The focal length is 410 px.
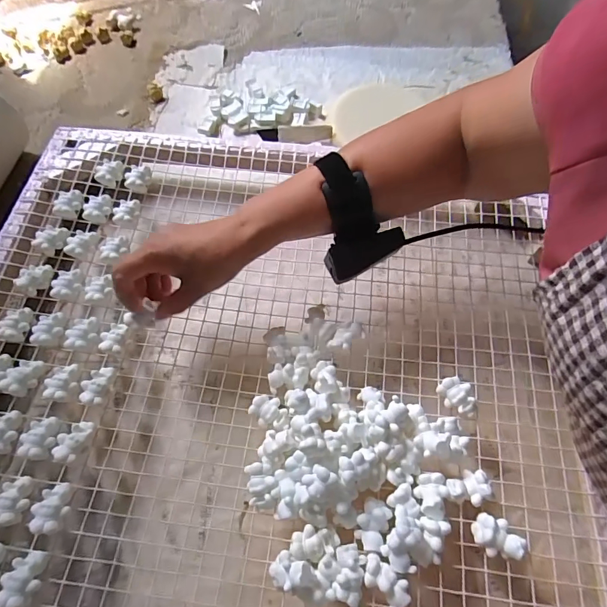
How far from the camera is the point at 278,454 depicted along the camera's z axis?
327 mm

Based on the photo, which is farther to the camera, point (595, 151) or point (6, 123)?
point (6, 123)

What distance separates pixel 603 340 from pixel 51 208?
494mm

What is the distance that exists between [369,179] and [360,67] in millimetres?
424

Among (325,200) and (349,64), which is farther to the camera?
(349,64)

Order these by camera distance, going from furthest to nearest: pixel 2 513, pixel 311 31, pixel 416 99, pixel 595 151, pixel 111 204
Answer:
pixel 311 31 → pixel 416 99 → pixel 111 204 → pixel 2 513 → pixel 595 151

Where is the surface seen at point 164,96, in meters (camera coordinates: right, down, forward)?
(-0.205, -0.305, 0.607)

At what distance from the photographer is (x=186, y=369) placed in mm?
420

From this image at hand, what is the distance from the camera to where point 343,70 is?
648mm

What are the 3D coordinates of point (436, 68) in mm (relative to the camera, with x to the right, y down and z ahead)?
(210, -371, 649)

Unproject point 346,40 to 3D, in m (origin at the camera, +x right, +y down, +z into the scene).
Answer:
(0.072, -0.441, 0.688)

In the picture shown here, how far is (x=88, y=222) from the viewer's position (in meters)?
0.438

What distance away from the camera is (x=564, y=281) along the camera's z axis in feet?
0.744

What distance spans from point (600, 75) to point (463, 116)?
4.52 inches

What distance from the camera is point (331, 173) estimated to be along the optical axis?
1.096 ft

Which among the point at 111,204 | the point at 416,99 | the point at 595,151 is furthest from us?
the point at 416,99

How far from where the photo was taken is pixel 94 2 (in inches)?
27.70

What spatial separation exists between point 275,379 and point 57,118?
520mm

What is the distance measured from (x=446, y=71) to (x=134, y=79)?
1.598 ft

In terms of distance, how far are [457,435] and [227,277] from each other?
0.231 m

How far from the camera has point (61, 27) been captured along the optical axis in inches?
25.88

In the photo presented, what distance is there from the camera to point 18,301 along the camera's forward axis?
41.2cm

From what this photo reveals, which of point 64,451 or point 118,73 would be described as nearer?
point 64,451
